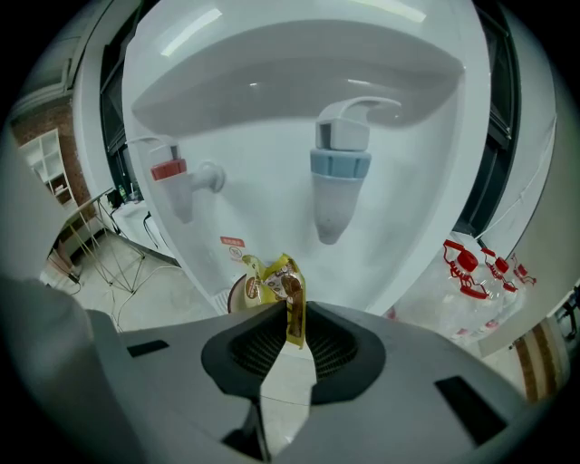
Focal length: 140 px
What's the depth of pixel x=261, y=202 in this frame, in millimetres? It's about 124 millimetres away.
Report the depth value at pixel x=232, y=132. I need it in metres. Around 0.093 metres.
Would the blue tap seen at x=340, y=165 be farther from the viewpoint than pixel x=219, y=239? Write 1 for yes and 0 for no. 0
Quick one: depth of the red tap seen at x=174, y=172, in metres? Roughly 0.072 metres from the viewpoint.
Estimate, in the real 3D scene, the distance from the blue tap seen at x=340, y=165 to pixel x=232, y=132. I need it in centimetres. 9.9 centimetres or so.
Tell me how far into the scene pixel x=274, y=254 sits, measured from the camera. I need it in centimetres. That's 15.5 centimetres.
